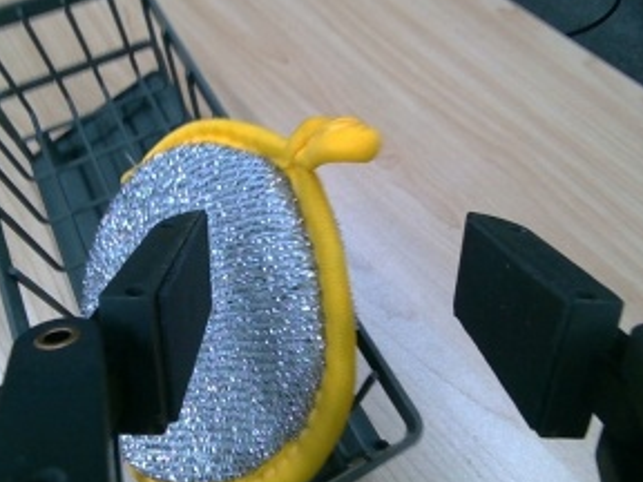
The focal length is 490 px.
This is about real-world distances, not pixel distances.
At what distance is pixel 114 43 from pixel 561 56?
1.032 feet

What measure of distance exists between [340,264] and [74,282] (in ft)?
0.60

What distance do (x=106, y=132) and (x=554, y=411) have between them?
0.829 feet

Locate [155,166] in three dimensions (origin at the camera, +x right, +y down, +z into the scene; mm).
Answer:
(-54, -24, 153)

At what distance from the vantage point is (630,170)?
11.89 inches

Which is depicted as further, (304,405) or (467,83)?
(467,83)

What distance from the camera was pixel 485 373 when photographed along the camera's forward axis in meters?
0.24

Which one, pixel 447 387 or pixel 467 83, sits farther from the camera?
pixel 467 83

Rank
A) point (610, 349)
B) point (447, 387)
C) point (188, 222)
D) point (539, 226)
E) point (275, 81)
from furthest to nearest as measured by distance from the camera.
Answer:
1. point (275, 81)
2. point (539, 226)
3. point (447, 387)
4. point (188, 222)
5. point (610, 349)

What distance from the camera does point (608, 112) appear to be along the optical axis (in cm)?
32.3

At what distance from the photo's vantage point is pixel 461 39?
0.35 meters

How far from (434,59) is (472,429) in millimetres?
240

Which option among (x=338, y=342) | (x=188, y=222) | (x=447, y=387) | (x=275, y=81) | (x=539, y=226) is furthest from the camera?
(x=275, y=81)

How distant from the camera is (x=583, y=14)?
4.370ft

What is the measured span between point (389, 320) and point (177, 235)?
0.581 ft

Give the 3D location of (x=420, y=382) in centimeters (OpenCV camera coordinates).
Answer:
(4.7, 6.8, 23.7)

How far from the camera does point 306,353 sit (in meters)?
0.12

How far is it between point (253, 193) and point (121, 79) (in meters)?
0.24

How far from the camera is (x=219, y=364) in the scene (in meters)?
0.13

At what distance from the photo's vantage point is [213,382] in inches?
5.10

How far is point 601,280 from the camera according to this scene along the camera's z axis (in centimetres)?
26.7

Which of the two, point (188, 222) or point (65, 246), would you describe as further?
point (65, 246)

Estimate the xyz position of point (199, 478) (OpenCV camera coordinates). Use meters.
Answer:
(-0.033, 0.065, 0.131)
